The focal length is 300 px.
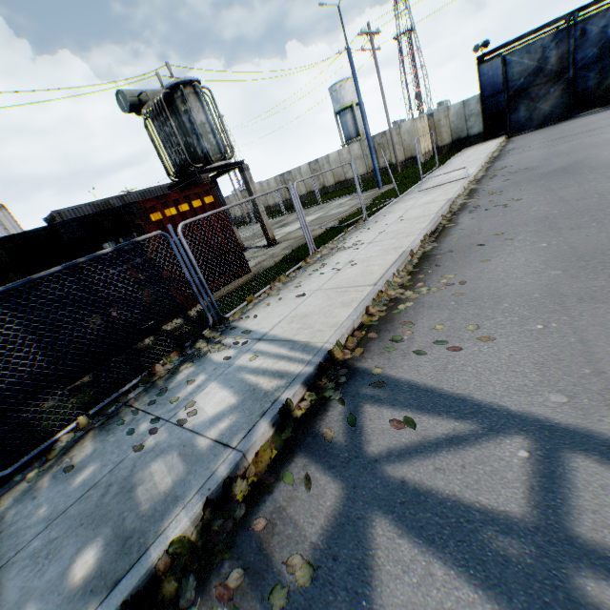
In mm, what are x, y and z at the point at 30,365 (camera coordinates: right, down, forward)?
(-5275, 1165, 5871)

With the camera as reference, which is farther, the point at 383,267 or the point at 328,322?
the point at 383,267

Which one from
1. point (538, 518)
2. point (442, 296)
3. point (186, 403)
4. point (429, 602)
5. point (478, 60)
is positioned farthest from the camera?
point (478, 60)

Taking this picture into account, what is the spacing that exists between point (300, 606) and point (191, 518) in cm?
112

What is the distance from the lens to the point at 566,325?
333cm

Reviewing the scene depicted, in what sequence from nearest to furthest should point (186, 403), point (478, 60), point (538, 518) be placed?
1. point (538, 518)
2. point (186, 403)
3. point (478, 60)

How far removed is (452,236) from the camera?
7250 millimetres

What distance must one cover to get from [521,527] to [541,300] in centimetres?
296

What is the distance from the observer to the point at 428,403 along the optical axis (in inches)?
118

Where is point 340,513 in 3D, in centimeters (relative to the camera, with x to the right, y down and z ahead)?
(27, 160, 234)

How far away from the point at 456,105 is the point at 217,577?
108 feet

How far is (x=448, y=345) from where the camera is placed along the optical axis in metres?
3.70

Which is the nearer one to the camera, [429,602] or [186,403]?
[429,602]

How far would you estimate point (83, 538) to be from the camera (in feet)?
8.82

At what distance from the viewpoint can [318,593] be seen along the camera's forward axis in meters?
1.94

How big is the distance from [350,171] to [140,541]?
3175 cm

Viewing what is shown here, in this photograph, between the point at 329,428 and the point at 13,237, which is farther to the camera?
the point at 13,237

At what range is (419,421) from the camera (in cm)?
285

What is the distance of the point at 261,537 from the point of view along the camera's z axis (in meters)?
2.38

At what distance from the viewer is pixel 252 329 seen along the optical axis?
5.71 m

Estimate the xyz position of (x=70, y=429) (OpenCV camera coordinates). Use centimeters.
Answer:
(-325, 172, 422)

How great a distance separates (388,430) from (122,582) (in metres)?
2.36

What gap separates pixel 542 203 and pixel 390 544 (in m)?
8.28
